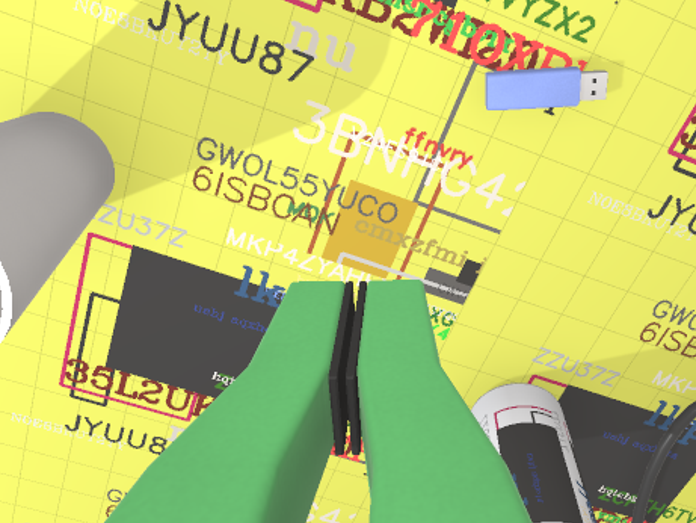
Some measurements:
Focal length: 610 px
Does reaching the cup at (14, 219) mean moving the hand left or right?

left

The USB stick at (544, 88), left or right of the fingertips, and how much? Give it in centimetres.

right: 6.6cm

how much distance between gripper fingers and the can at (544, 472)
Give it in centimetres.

approx. 21.8cm

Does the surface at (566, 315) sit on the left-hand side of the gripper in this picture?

nope

